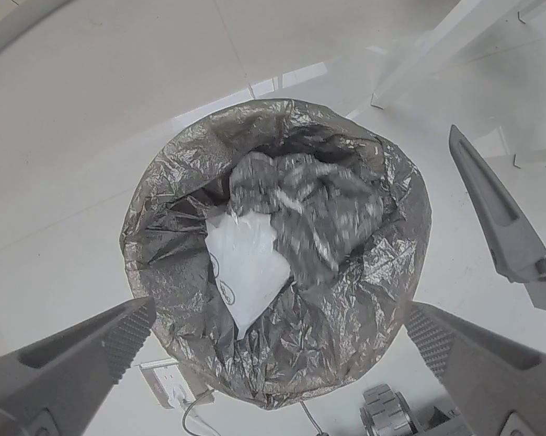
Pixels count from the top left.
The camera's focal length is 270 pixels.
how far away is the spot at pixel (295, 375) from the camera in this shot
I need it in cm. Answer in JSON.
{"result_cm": 20.7}
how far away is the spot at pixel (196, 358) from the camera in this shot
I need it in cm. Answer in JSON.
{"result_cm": 20.8}
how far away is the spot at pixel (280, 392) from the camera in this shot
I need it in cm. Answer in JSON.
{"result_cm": 20.8}
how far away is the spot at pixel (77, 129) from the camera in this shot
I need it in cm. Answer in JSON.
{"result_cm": 42.4}
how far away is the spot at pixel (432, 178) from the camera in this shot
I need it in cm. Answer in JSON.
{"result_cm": 43.2}
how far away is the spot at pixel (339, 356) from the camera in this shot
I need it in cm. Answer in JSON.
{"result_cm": 20.4}
